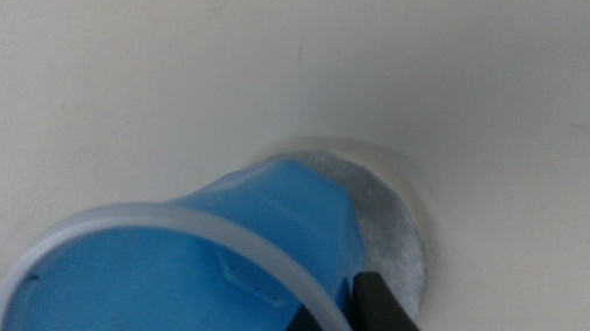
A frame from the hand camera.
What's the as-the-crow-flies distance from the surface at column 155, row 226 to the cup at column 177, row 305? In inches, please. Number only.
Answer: 1.1
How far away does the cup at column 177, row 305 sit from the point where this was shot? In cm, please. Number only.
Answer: 17.2
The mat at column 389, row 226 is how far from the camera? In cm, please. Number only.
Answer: 19.0
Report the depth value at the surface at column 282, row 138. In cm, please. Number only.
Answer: 20.0
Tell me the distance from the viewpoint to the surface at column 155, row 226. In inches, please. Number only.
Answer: 7.3
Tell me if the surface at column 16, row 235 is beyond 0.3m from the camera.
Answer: no
